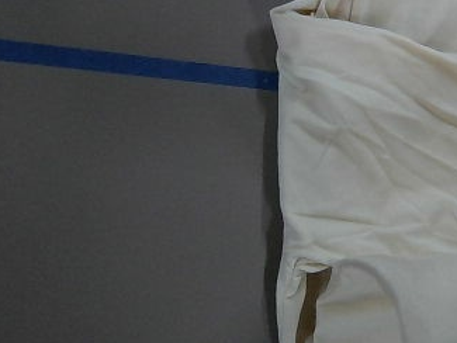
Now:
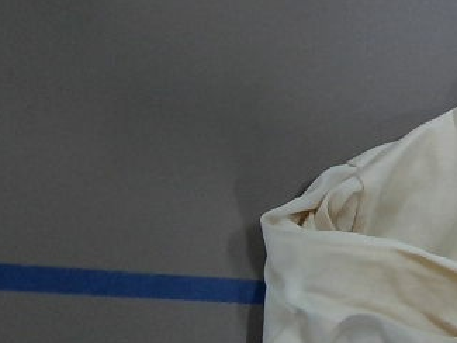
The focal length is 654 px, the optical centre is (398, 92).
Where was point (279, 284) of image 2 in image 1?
[287, 63]
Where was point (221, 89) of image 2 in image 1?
out of view
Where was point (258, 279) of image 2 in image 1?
[272, 69]
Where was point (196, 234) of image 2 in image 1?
[216, 30]
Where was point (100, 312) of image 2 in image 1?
[142, 88]
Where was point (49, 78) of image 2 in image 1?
out of view
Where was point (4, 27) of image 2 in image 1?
out of view
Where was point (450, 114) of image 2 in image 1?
out of view
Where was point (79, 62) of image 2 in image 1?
out of view
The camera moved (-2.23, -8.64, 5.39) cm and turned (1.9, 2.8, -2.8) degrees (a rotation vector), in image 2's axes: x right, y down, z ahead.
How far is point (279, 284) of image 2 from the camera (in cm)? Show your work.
Match in image 1: (287, 63)
Lens distortion: small
With the camera's turn undone = (287, 63) rotated by (-1.9, -2.8, 2.8) degrees = (255, 78)
Parallax in y = 78 − 284 = -206 px
Pixels from centre = 78 − 92 = -14 px
Depth = (focal length × move down − pixels from centre × move ahead) / parallax = (654 × (-8.64) − (-14) × 5.39) / (-206) = (-5650.56 − (-75.46)) / (-206) = -5575.1 / (-206) = 27.1 cm
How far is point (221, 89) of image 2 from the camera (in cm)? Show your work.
Match in image 1: out of view, so can't triangulate
Estimated depth ≈ 29.1 cm
